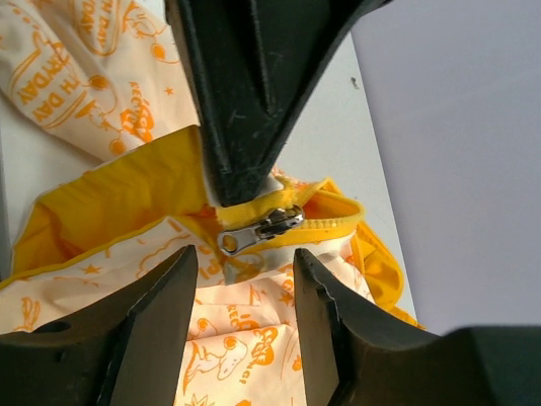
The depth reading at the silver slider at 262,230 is 15 cm.
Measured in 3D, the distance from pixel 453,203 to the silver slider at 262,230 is 68 cm.
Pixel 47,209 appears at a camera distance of 22 cm.
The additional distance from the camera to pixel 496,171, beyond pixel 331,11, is 56 cm.
